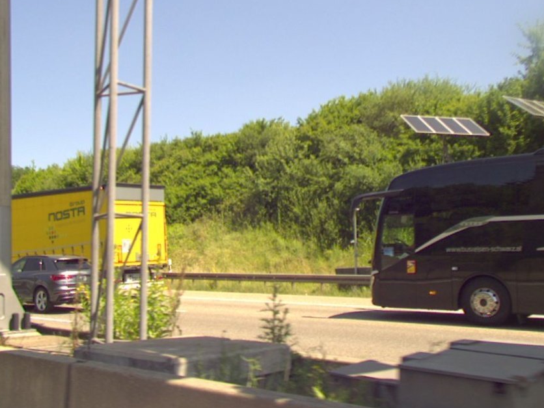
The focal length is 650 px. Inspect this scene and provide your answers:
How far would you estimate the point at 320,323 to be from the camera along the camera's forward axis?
14705 millimetres

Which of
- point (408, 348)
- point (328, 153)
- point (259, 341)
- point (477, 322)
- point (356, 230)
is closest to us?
point (408, 348)

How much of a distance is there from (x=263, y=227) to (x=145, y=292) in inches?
1131

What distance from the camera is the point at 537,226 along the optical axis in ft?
43.4

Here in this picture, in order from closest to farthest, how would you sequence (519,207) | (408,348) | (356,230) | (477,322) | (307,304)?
(408,348)
(519,207)
(477,322)
(307,304)
(356,230)

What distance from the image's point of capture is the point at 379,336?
12115 millimetres

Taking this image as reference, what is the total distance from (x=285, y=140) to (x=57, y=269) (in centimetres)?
2049

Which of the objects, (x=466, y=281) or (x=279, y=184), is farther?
(x=279, y=184)

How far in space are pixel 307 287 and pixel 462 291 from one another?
36.1 ft

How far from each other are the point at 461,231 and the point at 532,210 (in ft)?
4.81

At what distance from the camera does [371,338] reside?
39.1 ft

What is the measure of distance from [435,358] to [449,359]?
0.90ft

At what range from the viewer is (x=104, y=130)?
5.04 meters

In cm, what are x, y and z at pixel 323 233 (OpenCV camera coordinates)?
(234, 140, 3050)

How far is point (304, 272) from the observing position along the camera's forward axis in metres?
27.9

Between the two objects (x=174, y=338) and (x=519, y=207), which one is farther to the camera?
(x=519, y=207)

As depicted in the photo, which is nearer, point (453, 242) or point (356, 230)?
point (453, 242)

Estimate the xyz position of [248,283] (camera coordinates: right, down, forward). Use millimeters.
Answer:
(-997, 3199, 26694)

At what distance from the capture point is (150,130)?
5212 millimetres

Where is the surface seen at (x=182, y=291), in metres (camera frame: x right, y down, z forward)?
(-0.75, 0.71, 5.35)

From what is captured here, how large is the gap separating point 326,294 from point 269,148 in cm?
1322

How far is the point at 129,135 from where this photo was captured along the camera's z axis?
529 cm

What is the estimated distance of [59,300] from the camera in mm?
16597
